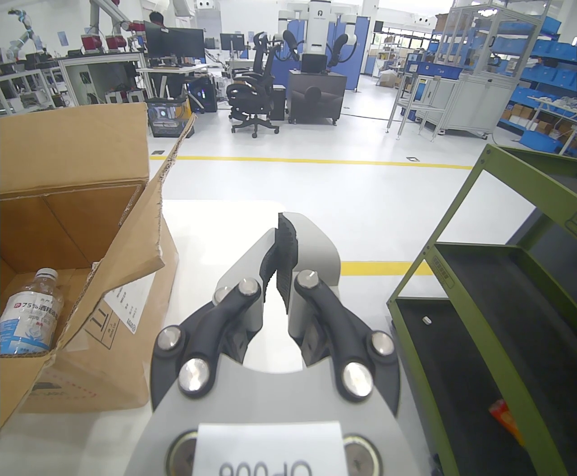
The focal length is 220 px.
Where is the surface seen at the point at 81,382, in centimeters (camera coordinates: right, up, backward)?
(-16.6, -12.8, -17.1)

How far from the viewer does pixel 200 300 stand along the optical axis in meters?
0.342

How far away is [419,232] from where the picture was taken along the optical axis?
144.6cm

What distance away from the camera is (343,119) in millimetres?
3570

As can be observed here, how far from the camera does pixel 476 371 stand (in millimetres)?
674

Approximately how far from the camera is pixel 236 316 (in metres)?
0.078

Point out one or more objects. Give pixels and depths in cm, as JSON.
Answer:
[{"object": "green cart", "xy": [473, 253], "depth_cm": 67.1}]

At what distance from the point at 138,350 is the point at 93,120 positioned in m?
0.321

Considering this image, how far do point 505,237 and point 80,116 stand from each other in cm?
224.5

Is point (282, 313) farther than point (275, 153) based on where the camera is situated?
No

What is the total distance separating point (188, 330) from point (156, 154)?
8.867 ft

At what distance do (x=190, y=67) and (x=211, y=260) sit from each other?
3.249 m

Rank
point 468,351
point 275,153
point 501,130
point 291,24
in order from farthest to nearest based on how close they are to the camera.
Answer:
point 501,130, point 291,24, point 275,153, point 468,351

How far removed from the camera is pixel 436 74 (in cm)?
262.4

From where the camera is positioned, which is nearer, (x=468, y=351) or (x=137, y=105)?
(x=137, y=105)

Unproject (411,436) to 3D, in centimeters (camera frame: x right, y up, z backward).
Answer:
(44.5, -67.4, -64.6)

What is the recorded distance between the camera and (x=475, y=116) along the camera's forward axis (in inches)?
121.43

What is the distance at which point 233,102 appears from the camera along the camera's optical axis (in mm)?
2575
